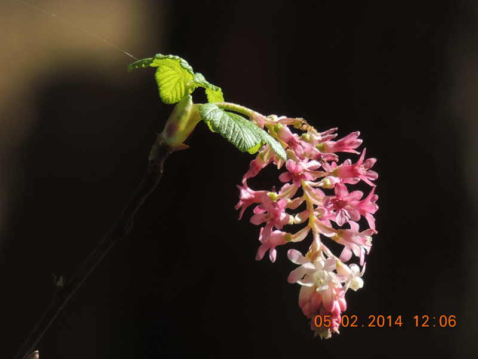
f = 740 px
| real-world larger the pink flower cluster seen at (314, 214)/the green leaf seen at (177, 79) | the pink flower cluster |
| the pink flower cluster seen at (314, 214) est. width | 4 cm |
| direct distance the pink flower cluster seen at (314, 214)–the green leaf seen at (177, 79) | 6 cm |
